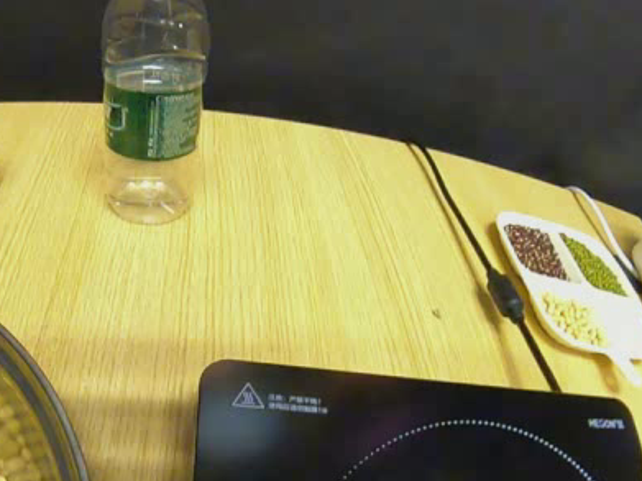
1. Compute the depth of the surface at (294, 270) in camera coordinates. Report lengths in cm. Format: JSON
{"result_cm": 35.5}
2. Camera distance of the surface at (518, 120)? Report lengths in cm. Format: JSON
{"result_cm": 60.8}
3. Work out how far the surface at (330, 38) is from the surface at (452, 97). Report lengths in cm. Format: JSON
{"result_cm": 15.7}
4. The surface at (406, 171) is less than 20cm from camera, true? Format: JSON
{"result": false}
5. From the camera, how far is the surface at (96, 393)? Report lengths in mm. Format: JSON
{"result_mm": 234}
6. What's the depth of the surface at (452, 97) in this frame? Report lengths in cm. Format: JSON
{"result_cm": 58.2}
